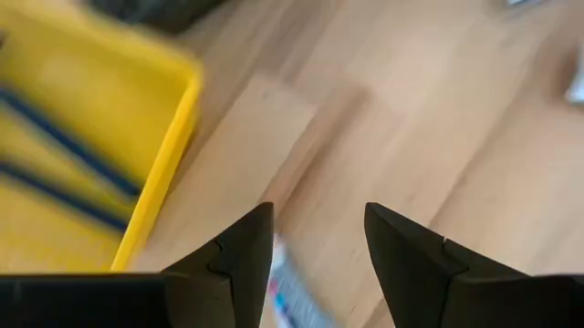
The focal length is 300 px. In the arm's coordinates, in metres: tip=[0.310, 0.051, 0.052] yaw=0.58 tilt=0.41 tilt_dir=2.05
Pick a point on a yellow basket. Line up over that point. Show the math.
Yellow basket: pixel (109, 137)
Spot straight below the gripper: (307, 205)
Offset right in the image ≈ -0.111 m
Offset up in the image ≈ 0.039 m
Image right, in the arm's axes = (cos(yaw), sin(yaw)) = (cos(0.58), sin(0.58)) = (0.836, 0.548)
Image up, in the arm's axes = (-sin(yaw), cos(yaw)) = (-0.548, 0.836)
Move = offset right · image right + offset up · image up = -0.111 · (0.836, 0.548) + 0.039 · (-0.548, 0.836) = (-0.114, -0.028) m
Goal = tip + move = (0.310, 0.051) + (-0.114, -0.028) = (0.196, 0.023) m
Length of the move = √((-0.114)² + (-0.028)²) = 0.117 m
Already lined up (within 0.02 m)? 0.117 ≥ 0.02, so no
